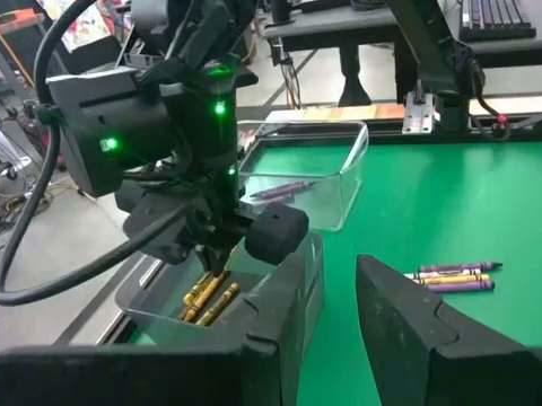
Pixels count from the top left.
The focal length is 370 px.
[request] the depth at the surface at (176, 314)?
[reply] about 17.6 in
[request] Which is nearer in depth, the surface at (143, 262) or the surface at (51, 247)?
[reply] the surface at (143, 262)
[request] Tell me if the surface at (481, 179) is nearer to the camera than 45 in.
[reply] yes
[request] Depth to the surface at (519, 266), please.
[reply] about 15.2 in
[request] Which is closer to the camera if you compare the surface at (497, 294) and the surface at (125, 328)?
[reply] the surface at (497, 294)
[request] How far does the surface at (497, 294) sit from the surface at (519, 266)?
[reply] about 2.0 in
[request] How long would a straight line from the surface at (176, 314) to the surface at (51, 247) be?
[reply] about 84.5 in
